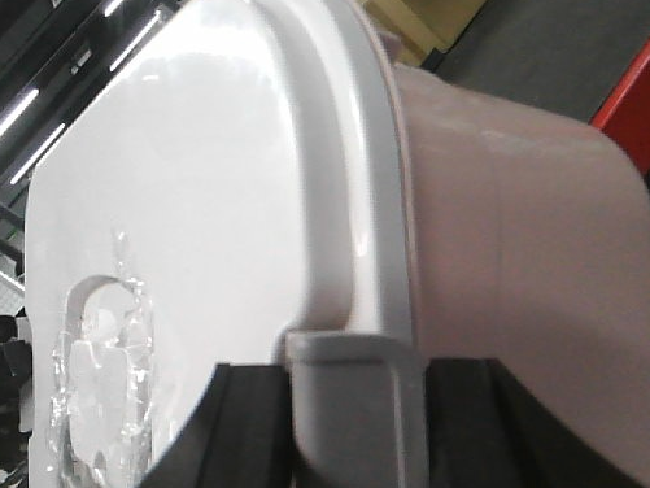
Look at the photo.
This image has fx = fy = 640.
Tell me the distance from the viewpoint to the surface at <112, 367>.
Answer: 7.6 inches
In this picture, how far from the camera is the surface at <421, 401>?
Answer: 4.1 inches
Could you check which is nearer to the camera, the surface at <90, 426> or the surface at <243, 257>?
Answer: The surface at <243, 257>
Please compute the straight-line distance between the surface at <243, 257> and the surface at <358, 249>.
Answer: 1.2 inches
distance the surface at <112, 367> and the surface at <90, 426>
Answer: 1.1 inches
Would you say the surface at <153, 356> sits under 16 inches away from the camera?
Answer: Yes
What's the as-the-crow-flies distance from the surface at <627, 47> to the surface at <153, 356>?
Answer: 33.9 inches
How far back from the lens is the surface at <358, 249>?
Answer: 4.8 inches
